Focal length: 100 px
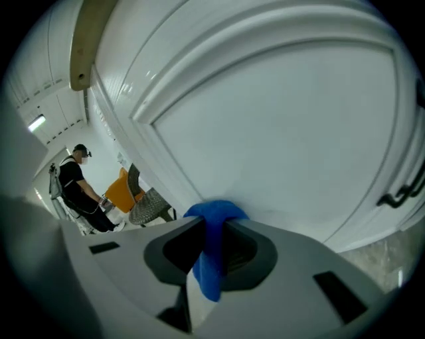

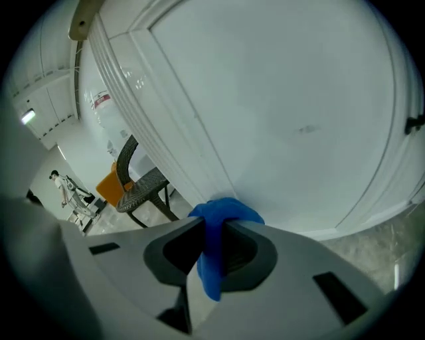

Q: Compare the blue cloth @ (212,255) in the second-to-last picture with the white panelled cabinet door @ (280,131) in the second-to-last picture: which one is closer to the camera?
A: The white panelled cabinet door
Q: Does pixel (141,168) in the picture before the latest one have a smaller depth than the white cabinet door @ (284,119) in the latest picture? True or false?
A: False
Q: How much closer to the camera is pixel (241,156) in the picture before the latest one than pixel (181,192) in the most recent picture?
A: 9.9 centimeters
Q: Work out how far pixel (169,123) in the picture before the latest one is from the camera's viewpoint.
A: About 6.8 centimeters
